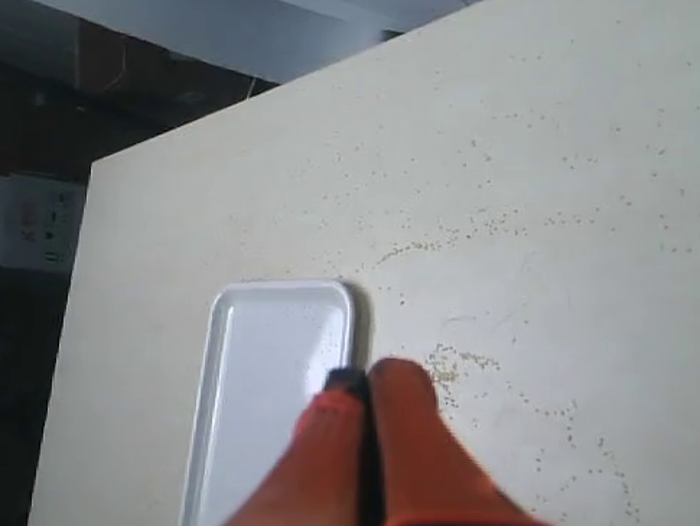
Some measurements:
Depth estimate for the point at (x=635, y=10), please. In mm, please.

About 393 mm.

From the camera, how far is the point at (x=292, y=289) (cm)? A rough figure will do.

About 57 cm.

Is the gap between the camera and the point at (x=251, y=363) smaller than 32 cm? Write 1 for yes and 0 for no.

0

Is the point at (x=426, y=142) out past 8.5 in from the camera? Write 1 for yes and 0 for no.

1

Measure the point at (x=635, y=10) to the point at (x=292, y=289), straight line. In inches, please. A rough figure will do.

About 12 in.

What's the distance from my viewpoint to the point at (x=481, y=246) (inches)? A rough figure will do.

About 18 in.

